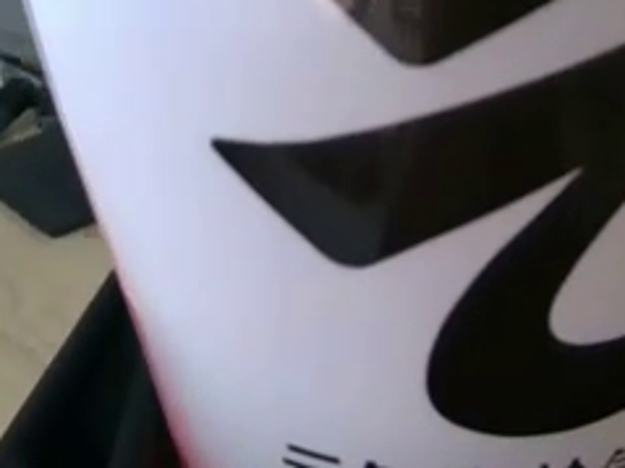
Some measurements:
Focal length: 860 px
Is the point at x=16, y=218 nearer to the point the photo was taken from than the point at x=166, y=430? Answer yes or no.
No.

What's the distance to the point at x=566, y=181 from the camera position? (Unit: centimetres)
5.3 centimeters.

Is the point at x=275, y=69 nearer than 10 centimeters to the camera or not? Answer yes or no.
Yes.

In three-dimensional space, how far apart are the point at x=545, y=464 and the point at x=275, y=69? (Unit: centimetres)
3.9 centimeters.

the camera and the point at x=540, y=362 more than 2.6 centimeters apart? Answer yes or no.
Yes.

